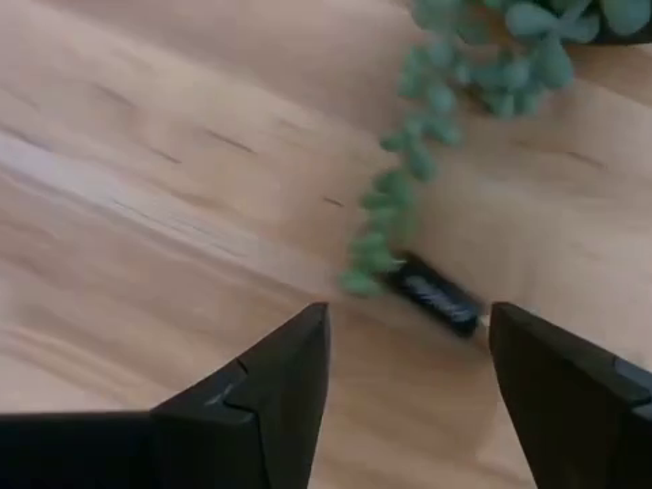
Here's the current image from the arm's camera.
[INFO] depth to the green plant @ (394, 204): 14.9 cm
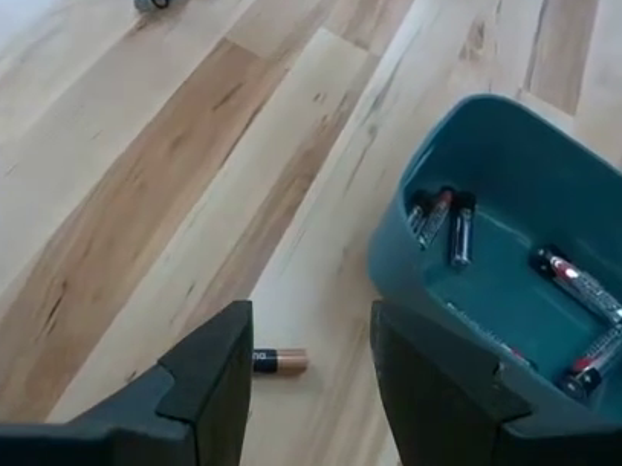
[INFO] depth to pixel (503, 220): 27.5 cm
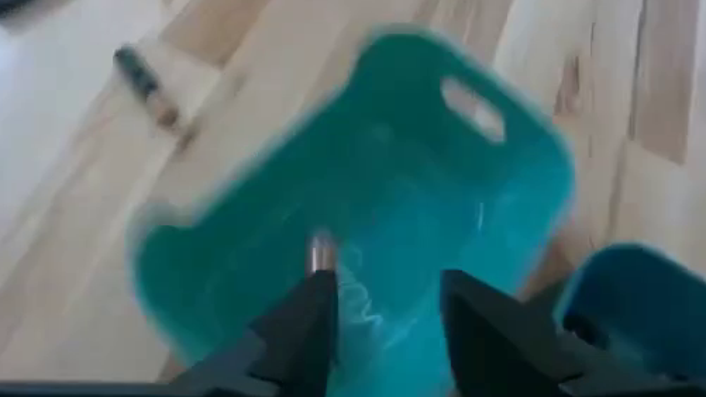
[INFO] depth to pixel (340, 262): 21.0 cm
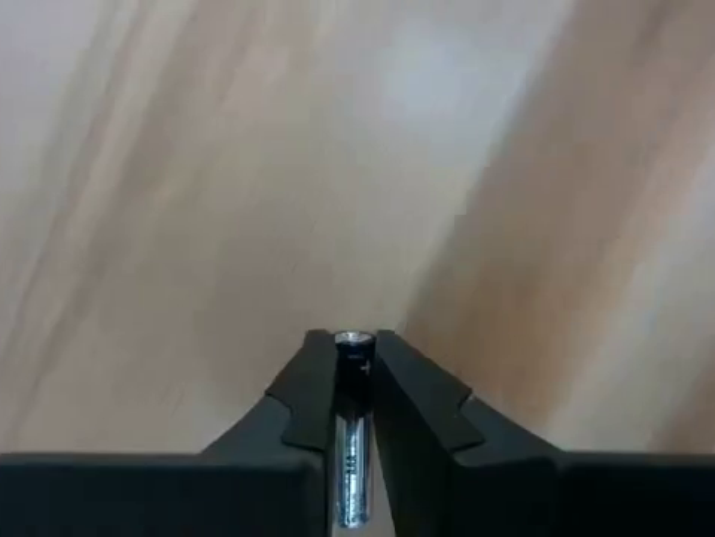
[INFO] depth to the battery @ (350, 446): 10.4 cm
